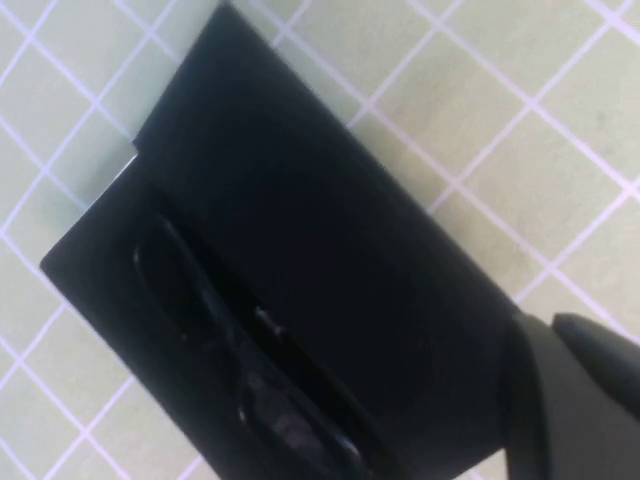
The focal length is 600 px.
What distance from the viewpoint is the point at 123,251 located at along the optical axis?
0.239 meters

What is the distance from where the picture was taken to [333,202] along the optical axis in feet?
0.677

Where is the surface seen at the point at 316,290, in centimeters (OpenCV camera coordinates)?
(-0.1, 1.3, 21.2)

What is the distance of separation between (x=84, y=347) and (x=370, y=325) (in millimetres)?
151

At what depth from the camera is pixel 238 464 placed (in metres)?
0.229

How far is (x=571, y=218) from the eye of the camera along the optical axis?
9.43 inches

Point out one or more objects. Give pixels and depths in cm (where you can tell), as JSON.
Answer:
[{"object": "case", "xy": [301, 260], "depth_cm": 21.3}, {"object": "glasses", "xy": [231, 350]}]

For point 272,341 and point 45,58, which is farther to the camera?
point 45,58

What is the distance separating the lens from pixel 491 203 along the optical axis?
0.247 meters

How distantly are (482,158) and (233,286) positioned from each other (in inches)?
4.45

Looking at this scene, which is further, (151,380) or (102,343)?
(102,343)

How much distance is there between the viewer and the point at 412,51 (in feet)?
0.834

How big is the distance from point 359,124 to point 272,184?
0.215 ft

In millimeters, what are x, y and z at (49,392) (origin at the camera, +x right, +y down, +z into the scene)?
(-127, 66, 291)

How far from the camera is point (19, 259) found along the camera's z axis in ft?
0.978

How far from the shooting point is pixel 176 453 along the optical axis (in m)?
0.275

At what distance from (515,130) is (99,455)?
0.769ft
